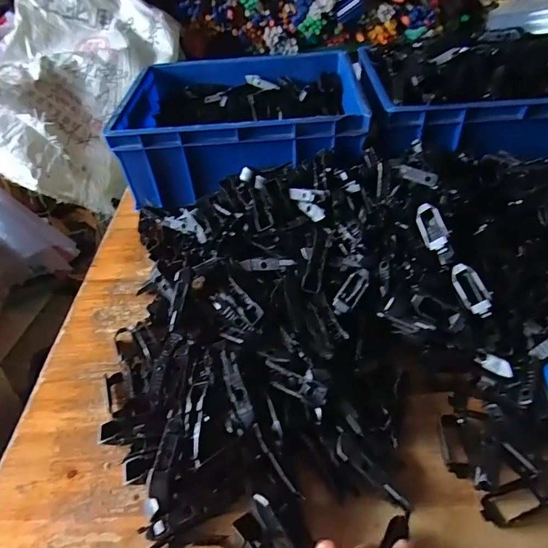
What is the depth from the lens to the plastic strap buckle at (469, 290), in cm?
37.6
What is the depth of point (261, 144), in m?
0.598
